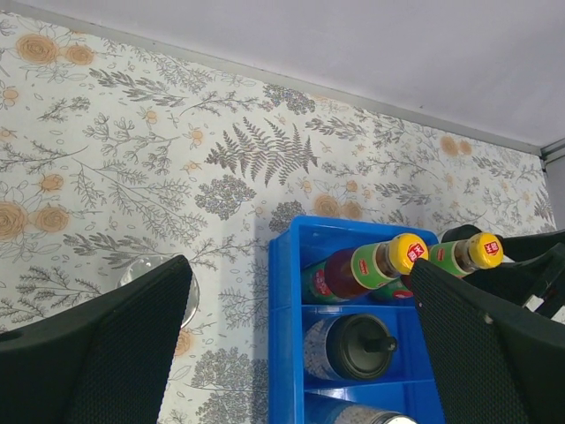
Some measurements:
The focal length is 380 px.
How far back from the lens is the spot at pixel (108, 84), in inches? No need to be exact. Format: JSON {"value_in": 18}
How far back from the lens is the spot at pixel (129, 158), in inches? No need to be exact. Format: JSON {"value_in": 17}
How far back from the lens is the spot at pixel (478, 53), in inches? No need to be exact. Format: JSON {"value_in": 21}
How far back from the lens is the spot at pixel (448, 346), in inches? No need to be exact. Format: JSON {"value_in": 4}
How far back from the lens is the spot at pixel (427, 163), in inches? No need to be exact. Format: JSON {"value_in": 24}
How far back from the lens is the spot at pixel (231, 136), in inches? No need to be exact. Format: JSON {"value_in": 20}
